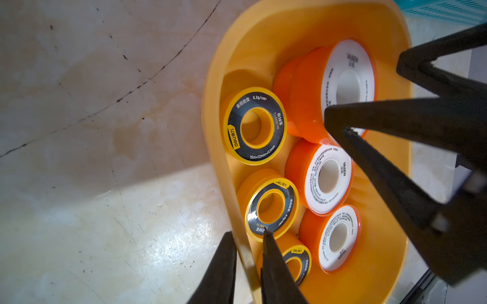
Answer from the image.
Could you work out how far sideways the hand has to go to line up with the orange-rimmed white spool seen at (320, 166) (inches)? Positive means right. 2.7
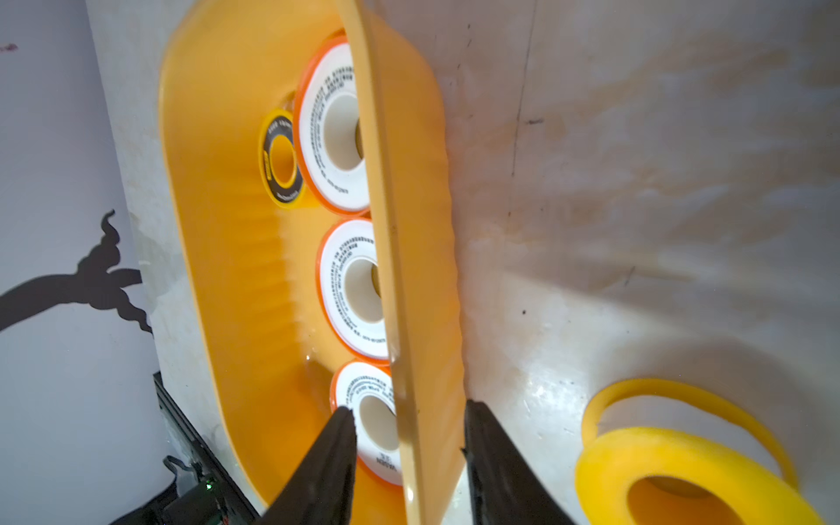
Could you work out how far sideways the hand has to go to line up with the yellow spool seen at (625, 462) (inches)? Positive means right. 2.7
